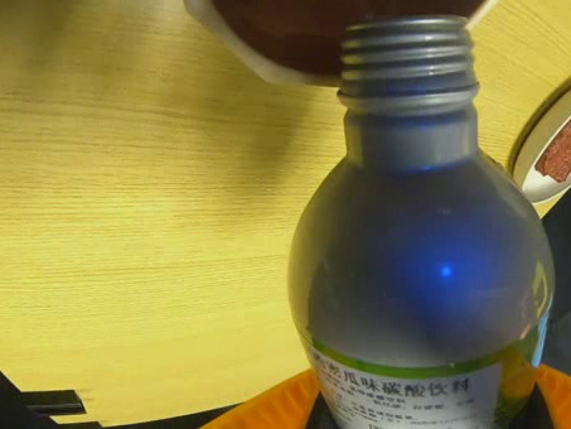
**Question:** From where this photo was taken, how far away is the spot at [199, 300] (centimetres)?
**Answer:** Roughly 33.0 centimetres from the viewpoint.

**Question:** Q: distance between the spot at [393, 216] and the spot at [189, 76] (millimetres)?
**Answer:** Roughly 161 millimetres in a straight line.

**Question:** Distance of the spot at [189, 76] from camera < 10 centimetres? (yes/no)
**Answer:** no

